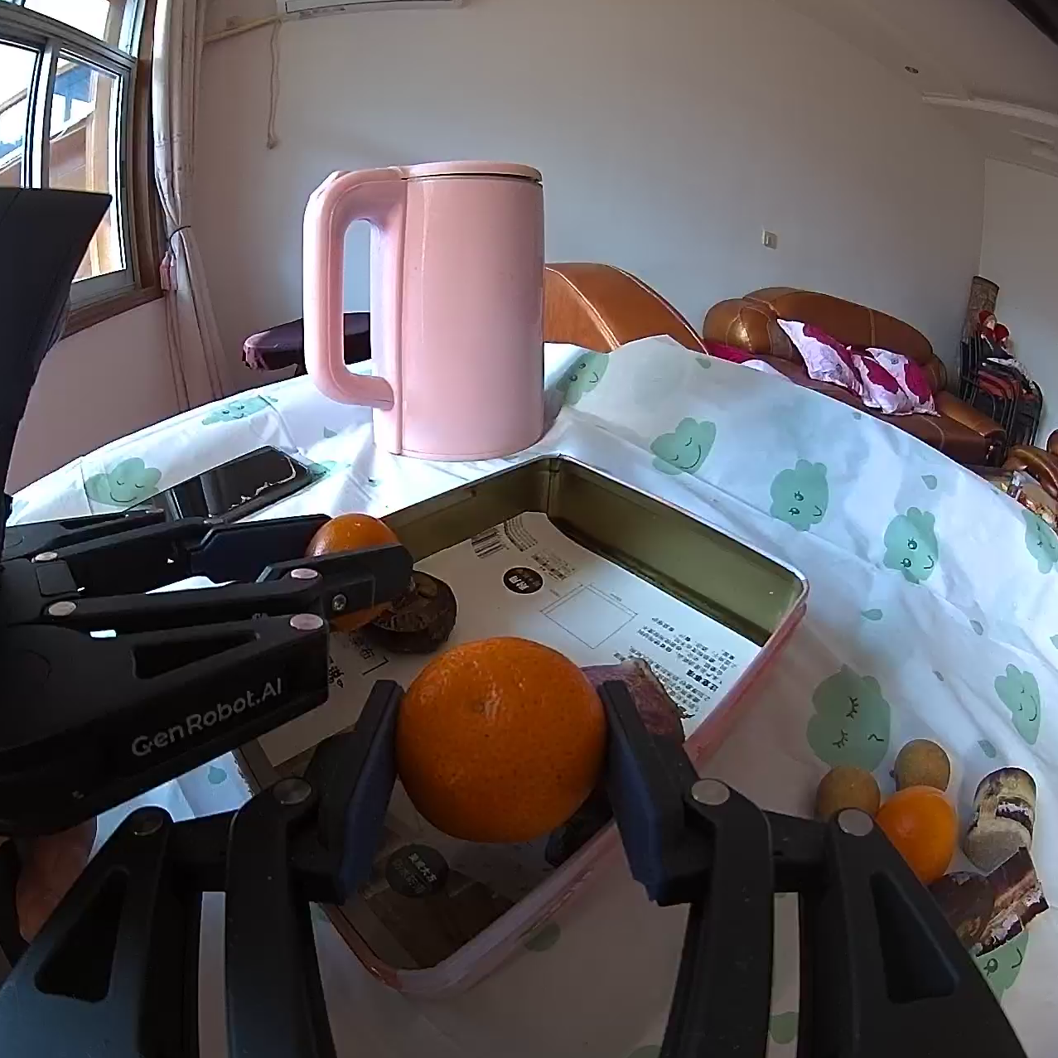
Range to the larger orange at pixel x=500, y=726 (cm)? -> 9.3
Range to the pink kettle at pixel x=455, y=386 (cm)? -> 33.3
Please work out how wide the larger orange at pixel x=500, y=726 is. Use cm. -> 4.2
